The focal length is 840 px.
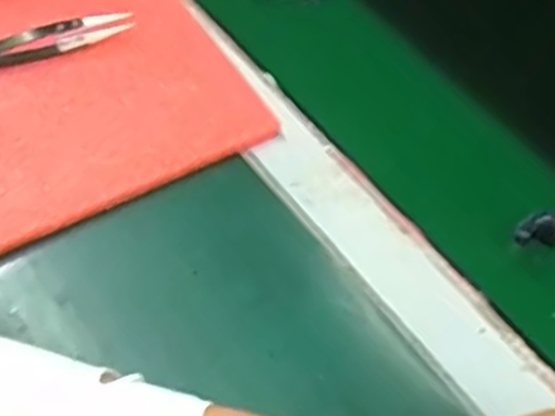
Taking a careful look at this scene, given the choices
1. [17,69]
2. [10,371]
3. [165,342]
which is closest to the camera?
[10,371]

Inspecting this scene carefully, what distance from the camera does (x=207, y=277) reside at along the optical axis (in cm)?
36.8

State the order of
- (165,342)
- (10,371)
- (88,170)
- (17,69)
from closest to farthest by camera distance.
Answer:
(10,371), (165,342), (88,170), (17,69)

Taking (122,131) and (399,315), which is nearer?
(399,315)

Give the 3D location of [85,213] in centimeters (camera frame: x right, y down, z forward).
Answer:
(-8.8, 0.3, 38.2)

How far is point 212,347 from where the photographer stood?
351 mm

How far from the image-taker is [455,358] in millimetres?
350

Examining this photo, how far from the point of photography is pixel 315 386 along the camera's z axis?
1.111 ft

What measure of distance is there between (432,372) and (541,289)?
1.062 ft

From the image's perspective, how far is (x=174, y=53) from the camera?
44.7cm

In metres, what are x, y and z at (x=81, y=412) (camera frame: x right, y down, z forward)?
(-0.063, 0.066, 0.269)

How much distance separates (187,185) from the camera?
0.395 meters

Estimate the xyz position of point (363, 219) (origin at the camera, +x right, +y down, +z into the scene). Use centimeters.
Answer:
(4.0, 0.6, 38.7)

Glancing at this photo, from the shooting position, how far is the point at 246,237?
1.244ft

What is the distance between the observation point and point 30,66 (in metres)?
0.435

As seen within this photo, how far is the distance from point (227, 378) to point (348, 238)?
0.279 ft

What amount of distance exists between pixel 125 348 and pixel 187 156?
0.100m

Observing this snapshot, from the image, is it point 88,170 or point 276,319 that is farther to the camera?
point 88,170

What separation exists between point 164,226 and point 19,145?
0.276 feet

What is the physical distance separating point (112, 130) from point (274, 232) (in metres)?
0.096

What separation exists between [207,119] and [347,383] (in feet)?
0.501

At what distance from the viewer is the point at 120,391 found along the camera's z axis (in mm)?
277
